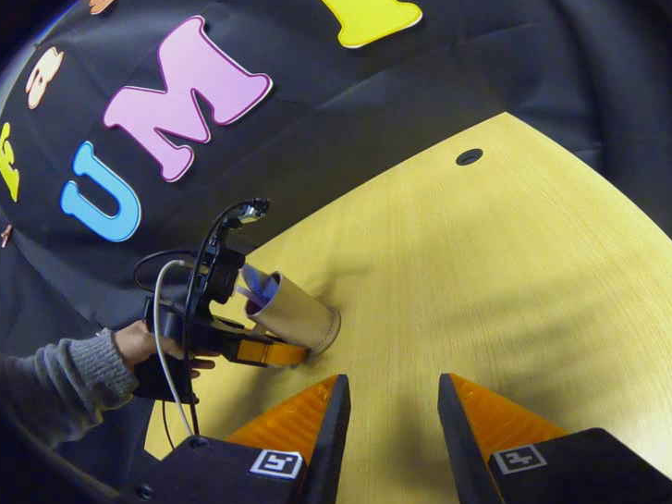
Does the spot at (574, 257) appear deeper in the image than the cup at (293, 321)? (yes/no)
No.
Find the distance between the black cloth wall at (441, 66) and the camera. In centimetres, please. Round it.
~43 centimetres.
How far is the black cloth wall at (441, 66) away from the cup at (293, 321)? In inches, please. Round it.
~22 inches.
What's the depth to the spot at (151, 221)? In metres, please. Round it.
~0.73 metres.
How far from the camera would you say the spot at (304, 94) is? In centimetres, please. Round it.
~49 centimetres.
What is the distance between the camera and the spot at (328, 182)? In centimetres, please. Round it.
~66 centimetres.
